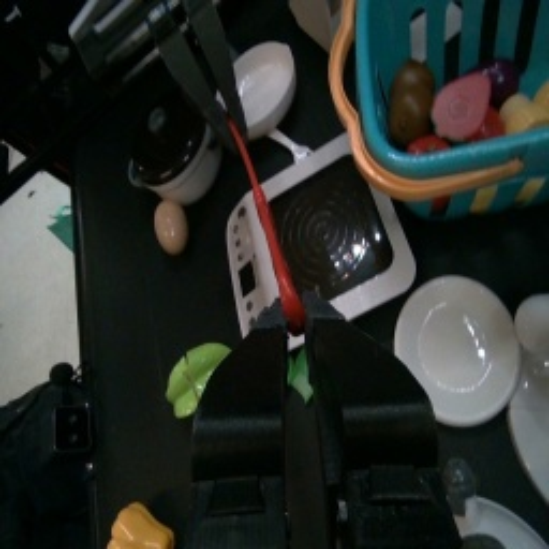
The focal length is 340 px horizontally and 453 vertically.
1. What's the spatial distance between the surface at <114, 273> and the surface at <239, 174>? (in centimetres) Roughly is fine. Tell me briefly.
roughly 20 cm
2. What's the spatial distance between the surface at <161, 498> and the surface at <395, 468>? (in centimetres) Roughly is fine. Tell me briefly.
roughly 33 cm
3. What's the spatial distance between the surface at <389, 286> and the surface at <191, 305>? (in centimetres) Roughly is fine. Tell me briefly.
roughly 22 cm
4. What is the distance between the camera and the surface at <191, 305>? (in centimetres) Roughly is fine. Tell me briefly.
Close to 39 cm.
